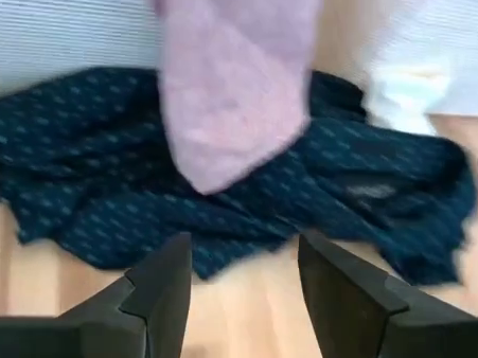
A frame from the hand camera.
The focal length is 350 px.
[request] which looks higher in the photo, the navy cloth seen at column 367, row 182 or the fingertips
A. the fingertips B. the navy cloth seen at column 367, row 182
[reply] B
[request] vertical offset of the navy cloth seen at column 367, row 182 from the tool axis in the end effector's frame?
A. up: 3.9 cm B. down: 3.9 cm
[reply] B
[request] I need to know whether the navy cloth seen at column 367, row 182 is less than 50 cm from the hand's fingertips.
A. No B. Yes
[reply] B
